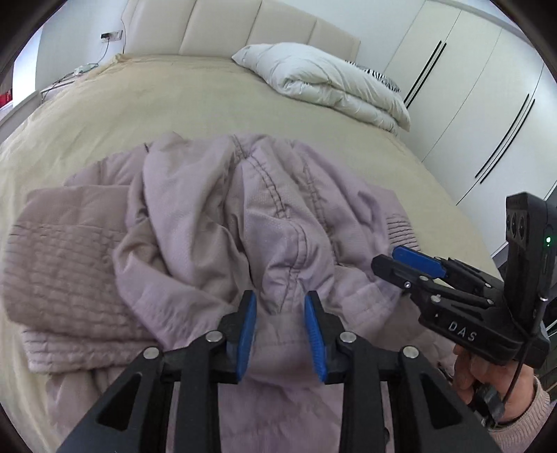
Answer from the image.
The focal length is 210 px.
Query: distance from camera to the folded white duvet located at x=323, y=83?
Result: 65.4 cm
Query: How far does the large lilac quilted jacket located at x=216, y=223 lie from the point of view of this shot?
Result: 13.8 cm
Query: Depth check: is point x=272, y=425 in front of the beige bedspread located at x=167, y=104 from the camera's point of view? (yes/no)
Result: Yes
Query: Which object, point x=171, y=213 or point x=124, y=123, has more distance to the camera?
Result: Point x=124, y=123
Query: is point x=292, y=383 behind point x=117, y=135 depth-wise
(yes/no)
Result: No
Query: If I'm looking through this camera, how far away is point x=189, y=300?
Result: 11.0 cm
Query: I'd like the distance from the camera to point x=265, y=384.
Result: 11.4 cm
